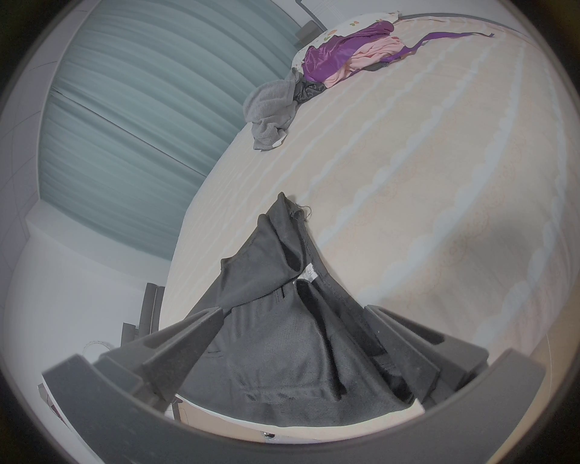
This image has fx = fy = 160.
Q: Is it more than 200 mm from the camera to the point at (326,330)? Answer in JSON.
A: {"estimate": false}
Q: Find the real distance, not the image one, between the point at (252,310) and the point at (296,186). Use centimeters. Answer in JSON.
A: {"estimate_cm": 18.8}
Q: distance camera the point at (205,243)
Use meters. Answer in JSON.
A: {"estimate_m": 0.451}
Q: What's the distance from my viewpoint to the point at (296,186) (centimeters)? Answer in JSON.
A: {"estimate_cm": 23.8}
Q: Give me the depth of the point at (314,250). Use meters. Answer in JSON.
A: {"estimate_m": 0.163}
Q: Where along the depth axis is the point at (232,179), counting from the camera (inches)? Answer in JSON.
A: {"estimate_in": 20.3}
